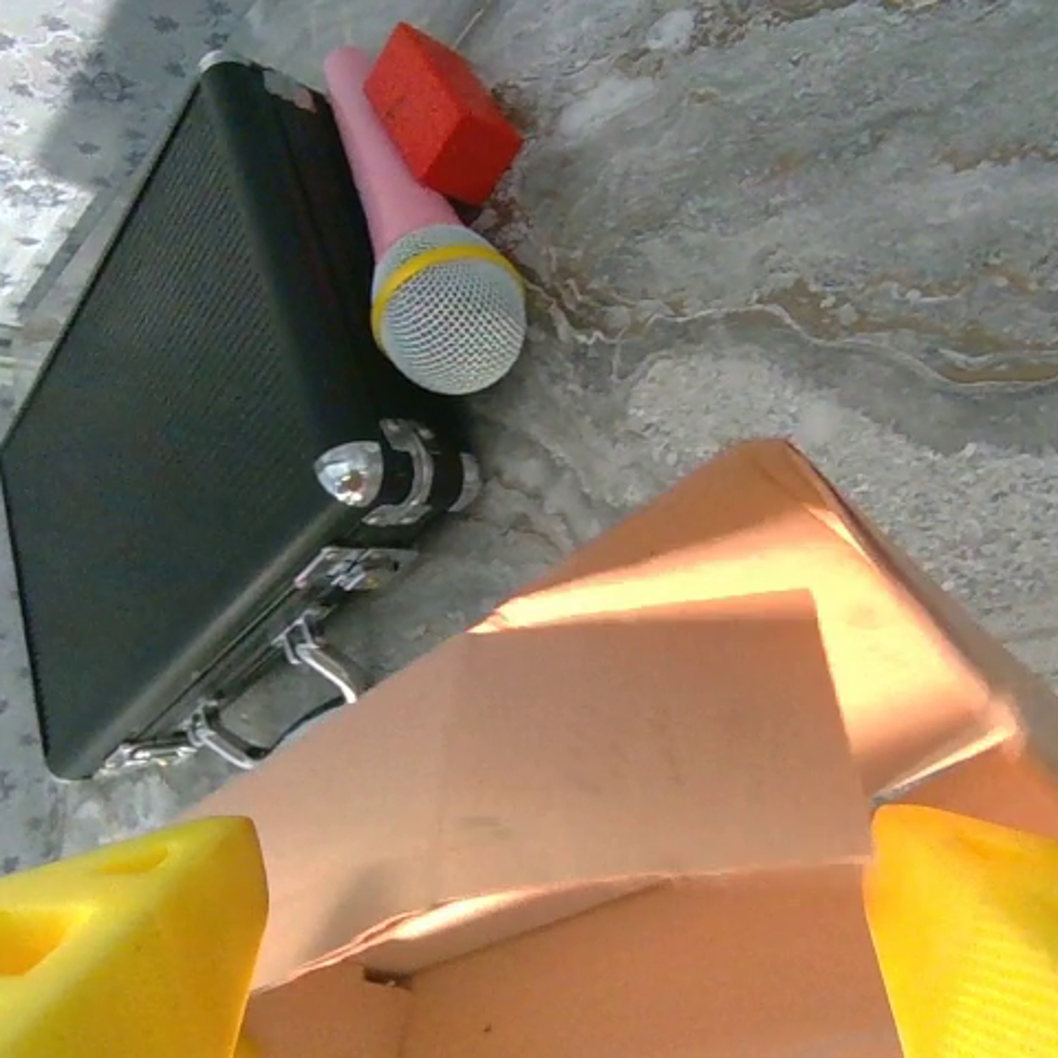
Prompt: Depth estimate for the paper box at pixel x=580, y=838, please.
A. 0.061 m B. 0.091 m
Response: B.

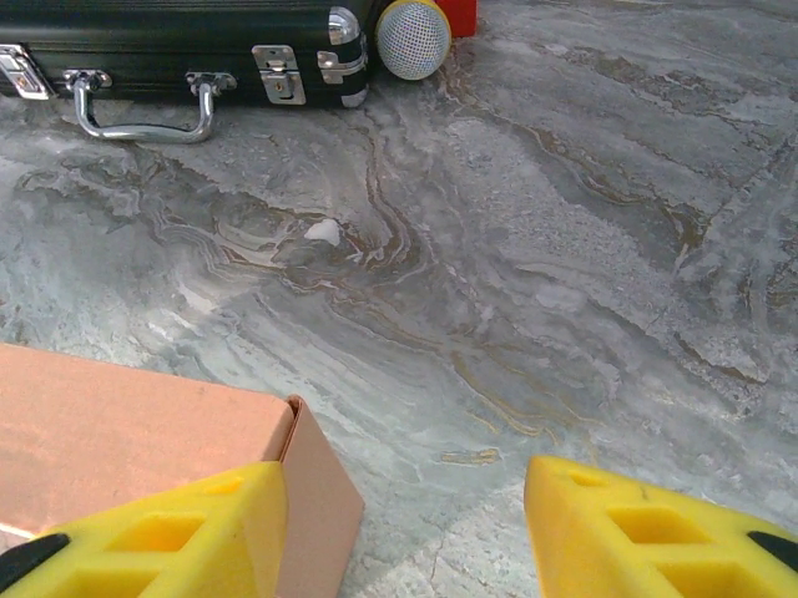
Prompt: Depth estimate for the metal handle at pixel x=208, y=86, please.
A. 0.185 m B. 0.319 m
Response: B.

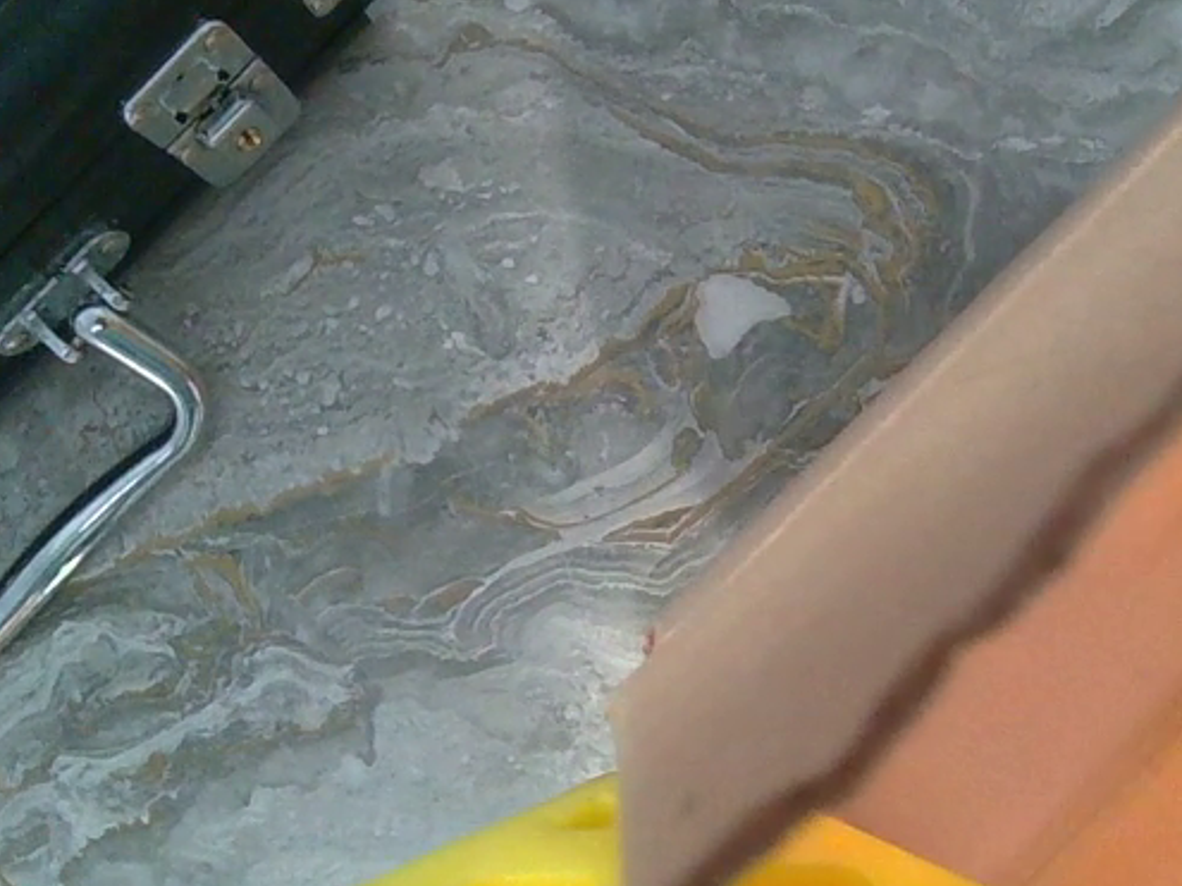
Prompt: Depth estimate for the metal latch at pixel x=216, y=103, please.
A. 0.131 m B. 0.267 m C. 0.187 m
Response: C.

